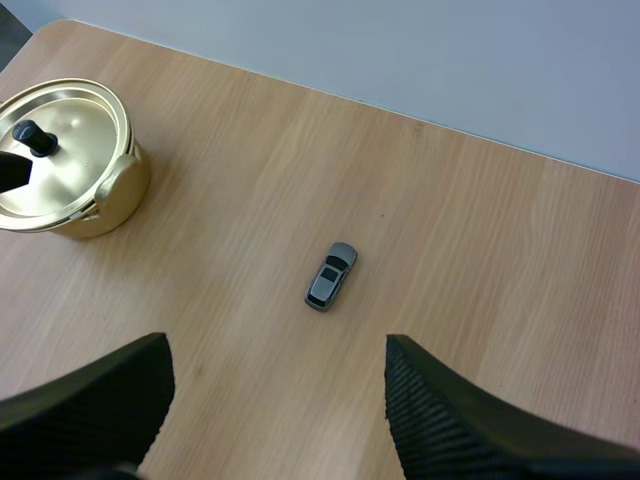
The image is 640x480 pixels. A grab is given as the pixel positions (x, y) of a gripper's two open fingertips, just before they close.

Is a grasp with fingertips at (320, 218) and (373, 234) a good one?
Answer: No

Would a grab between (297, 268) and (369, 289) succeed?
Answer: Yes

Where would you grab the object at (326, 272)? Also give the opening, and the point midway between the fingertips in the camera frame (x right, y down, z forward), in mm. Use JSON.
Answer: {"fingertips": [[310, 268], [355, 288]], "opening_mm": 47, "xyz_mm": [10, 32, 365]}

